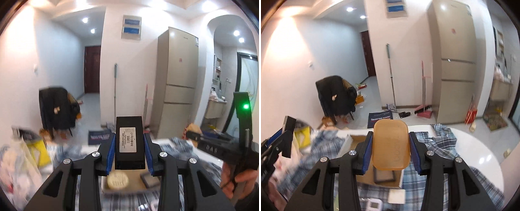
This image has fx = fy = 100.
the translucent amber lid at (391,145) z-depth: 0.11 m
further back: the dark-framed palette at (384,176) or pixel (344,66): pixel (344,66)
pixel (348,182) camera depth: 0.04 m
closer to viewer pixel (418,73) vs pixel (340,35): pixel (418,73)
